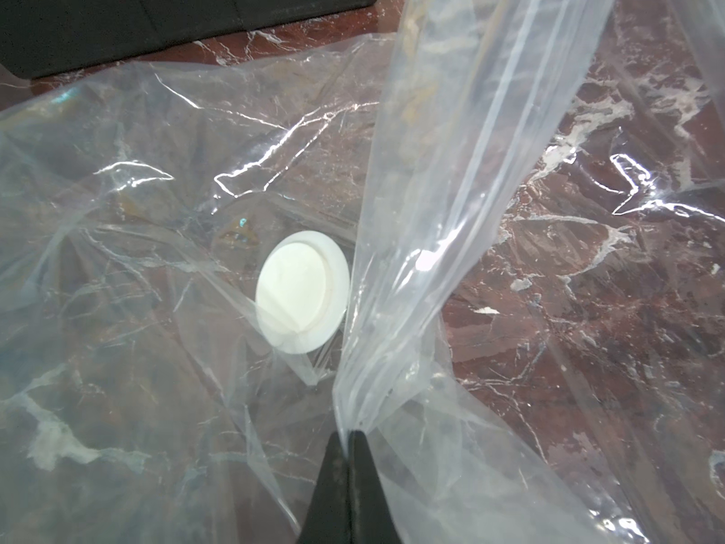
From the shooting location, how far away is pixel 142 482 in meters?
0.148

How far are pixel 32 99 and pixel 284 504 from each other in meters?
0.355

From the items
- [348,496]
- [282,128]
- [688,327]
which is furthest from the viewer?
[282,128]

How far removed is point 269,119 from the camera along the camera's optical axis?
0.769ft

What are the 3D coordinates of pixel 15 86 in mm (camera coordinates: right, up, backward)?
(-304, 152, -247)

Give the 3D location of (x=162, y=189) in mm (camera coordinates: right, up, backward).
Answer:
(-142, 55, -208)

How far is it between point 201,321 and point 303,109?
16.9 centimetres

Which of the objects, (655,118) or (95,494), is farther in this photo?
(655,118)

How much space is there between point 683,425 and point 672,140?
0.186 metres

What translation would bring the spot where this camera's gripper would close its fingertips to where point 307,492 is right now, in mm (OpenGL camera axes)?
(-22, -52, -53)

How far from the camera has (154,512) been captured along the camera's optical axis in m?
0.144

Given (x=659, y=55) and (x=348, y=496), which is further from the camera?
(x=659, y=55)

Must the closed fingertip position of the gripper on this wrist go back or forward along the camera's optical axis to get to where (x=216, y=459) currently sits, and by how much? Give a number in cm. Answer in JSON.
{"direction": "forward", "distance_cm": 5.7}

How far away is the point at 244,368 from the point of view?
169mm

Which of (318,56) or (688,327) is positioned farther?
(318,56)

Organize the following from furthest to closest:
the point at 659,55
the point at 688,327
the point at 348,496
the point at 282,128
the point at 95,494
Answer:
the point at 659,55
the point at 282,128
the point at 688,327
the point at 95,494
the point at 348,496

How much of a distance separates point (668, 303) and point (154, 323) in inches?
11.99

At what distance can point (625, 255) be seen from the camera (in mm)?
198

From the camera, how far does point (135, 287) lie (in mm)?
184

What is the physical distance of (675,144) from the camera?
0.230m

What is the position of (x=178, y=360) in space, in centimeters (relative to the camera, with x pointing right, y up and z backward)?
(-10.6, -4.7, -17.0)

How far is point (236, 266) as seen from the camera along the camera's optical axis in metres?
0.190

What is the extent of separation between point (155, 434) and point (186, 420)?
1.7 centimetres

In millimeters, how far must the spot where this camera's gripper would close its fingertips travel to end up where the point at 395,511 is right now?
76

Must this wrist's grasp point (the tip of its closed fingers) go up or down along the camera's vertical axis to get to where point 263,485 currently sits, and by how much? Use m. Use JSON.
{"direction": "down", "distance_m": 0.050}

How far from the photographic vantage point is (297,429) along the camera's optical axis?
159 millimetres

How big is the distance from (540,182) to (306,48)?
0.220m
